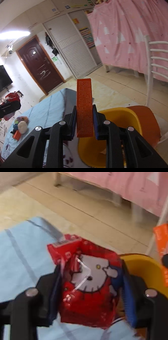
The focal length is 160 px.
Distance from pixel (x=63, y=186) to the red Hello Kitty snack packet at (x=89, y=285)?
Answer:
roughly 1.97 m
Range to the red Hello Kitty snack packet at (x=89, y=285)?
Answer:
roughly 0.09 m
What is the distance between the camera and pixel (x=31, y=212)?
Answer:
roughly 1.53 m
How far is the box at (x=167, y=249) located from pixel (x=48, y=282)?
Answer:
roughly 0.18 m
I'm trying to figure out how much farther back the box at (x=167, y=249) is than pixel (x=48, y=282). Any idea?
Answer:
roughly 0.11 m
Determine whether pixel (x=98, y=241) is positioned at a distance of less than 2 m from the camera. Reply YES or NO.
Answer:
YES
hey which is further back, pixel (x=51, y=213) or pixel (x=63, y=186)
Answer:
pixel (x=63, y=186)
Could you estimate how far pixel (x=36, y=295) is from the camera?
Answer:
roughly 0.08 m
